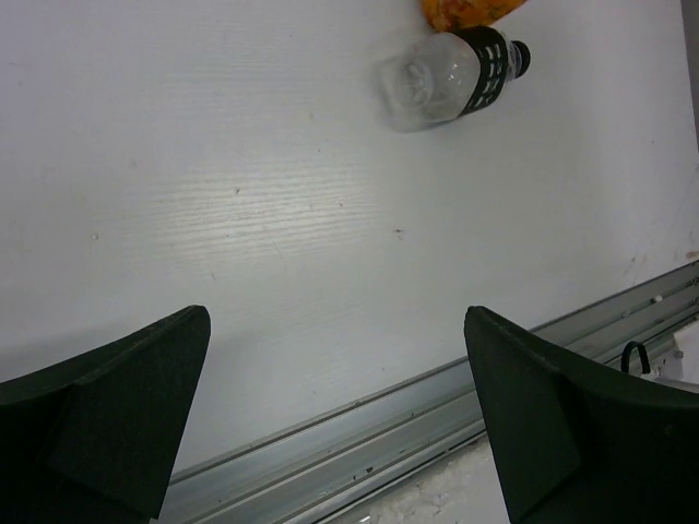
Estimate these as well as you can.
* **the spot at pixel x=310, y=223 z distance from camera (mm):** 298
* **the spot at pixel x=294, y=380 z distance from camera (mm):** 290
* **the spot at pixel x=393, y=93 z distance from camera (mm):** 335
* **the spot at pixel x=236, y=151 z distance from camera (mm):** 273
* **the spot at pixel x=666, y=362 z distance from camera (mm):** 518
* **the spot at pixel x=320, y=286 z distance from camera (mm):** 301
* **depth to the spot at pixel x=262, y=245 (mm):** 281
